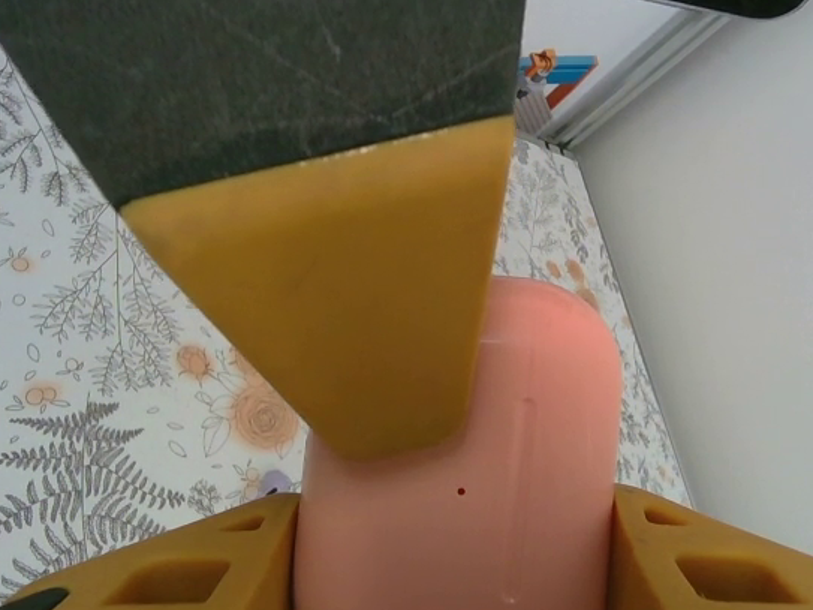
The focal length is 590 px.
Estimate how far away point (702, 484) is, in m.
0.668
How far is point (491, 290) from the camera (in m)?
0.084
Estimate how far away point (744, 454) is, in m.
0.638
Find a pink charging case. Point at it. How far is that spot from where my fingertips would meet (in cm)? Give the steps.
Where the fingertips would meet: at (449, 522), depth: about 9.4 cm
Pink charging case: at (452, 555), depth: about 7.7 cm
Forward = object depth - fingertip depth = 7.7 - 9.4 = -1.7 cm
Right of the fingertips: about 0.0 cm
Down from the fingertips: about -0.2 cm
Straight-line distance = sqrt(forward^2 + right^2 + down^2) = sqrt((-1.7)^2 + 0.0^2 + (-0.2)^2) = 1.7 cm
